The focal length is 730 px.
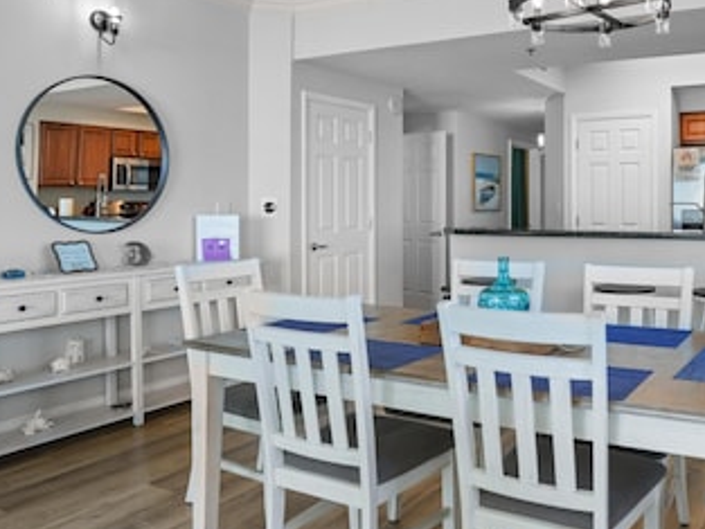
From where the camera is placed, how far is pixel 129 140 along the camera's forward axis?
4.48 metres

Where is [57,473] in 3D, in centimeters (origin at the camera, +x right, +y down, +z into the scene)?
(-128, 93, 367)

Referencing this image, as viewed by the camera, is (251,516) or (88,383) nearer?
(251,516)

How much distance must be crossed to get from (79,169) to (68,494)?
5.71ft

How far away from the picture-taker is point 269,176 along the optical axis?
517 cm

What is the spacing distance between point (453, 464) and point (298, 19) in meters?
3.67

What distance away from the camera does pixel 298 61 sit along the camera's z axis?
5.18m

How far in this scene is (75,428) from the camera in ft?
13.5

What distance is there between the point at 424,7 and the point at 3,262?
272cm

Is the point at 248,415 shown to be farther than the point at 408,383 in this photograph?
Yes

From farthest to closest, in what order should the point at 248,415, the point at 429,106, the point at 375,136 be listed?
1. the point at 429,106
2. the point at 375,136
3. the point at 248,415

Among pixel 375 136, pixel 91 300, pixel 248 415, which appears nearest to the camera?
pixel 248 415

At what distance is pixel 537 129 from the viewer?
10142 mm

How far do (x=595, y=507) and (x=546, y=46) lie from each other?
361cm

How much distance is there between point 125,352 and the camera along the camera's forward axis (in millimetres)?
4483

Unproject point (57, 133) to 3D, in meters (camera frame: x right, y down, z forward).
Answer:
(-1.52, -0.71, 4.20)

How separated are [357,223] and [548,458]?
13.0 ft

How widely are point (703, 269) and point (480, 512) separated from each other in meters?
2.61

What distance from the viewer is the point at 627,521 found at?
1798mm

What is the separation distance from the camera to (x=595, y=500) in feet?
5.50

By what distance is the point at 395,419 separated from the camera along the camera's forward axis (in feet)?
8.36

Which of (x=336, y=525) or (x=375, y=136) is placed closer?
(x=336, y=525)

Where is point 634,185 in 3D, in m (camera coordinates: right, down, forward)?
(2.58, -0.72, 6.30)
